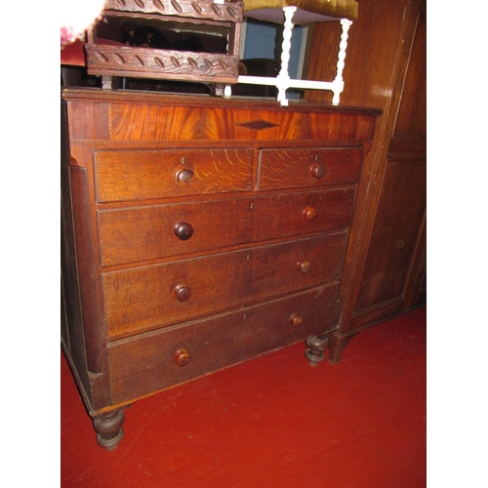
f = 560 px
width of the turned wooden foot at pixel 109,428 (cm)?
Around 11 cm, I'd say.
